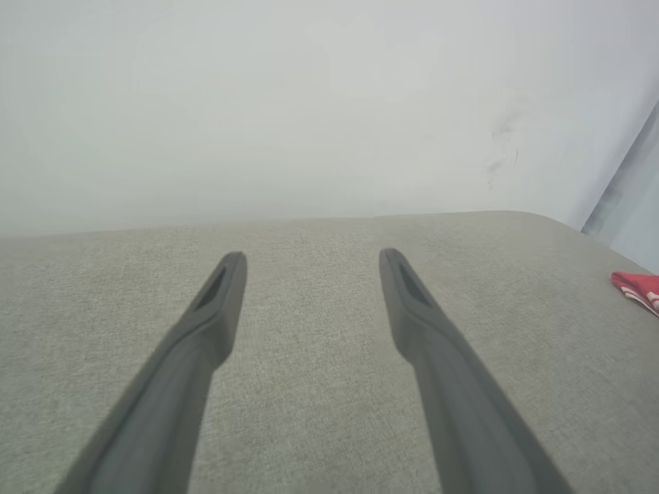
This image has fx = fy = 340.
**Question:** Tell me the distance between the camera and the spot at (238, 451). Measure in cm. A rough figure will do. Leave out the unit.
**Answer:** 18

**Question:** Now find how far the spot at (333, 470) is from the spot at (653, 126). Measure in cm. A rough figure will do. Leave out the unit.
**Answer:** 116

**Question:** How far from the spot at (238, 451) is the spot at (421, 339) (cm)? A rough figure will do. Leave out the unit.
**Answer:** 15

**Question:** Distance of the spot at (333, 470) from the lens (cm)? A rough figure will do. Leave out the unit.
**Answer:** 18

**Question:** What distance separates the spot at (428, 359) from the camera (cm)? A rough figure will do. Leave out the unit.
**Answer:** 7

